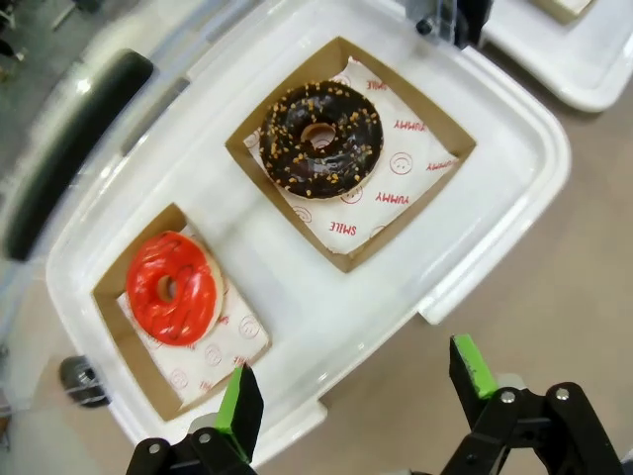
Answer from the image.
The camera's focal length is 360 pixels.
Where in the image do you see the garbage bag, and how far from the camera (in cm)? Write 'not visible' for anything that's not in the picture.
not visible
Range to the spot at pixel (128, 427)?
28.0 centimetres
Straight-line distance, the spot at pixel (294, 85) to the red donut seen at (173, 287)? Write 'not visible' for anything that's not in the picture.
18.6 centimetres
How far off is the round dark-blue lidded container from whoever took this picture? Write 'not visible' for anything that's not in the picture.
not visible
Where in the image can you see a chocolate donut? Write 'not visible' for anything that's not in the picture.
(322, 139)
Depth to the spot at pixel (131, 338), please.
28.9 centimetres
